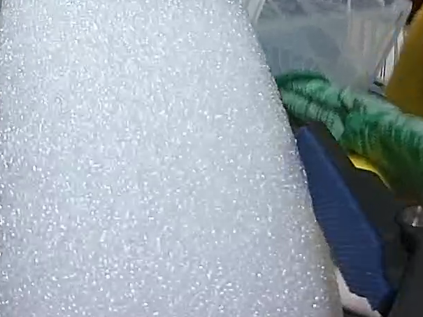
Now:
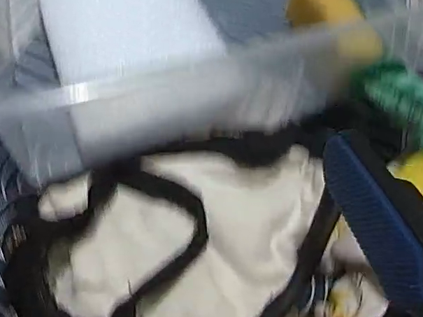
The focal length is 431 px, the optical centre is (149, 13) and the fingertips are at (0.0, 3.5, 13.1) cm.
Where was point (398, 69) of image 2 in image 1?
[312, 78]
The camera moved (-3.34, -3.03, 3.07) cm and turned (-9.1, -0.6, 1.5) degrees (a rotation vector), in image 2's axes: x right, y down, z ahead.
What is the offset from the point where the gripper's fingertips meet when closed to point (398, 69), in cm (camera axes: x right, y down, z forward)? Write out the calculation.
Match in image 1: (312, 78)
Lens distortion: too large to triangulate
Depth by eye ≈ 18.6 cm
Right of the camera ≈ 12.3 cm
Down from the camera ≈ 2.8 cm
Offset = (right, down, depth) − fingertips = (12.3, 2.8, 18.6) − (0.0, 3.5, 13.1) = (12.3, -0.7, 5.5) cm
Would closing now pinch that exact spot? no
